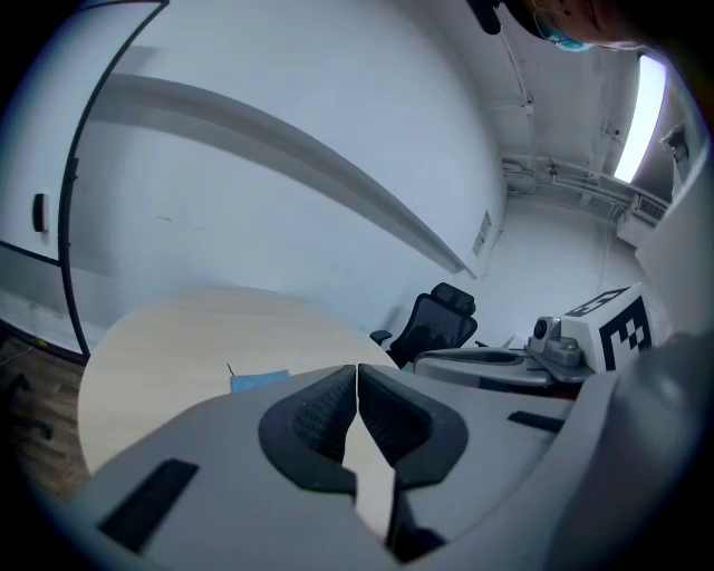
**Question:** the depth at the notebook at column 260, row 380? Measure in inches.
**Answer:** 15.3

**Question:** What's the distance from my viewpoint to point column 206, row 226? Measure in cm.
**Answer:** 61.4

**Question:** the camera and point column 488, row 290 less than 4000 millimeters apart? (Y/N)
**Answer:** Y

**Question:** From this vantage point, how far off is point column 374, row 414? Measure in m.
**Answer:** 0.085

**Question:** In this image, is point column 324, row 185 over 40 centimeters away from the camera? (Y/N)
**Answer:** Y

